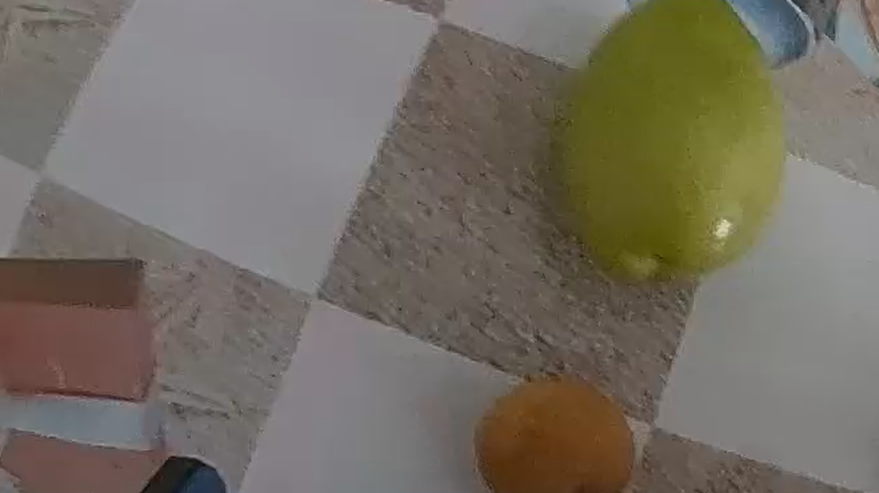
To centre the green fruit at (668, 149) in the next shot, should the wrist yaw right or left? Right
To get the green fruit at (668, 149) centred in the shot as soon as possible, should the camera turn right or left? Right
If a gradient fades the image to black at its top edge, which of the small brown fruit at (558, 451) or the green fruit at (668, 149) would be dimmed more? The green fruit
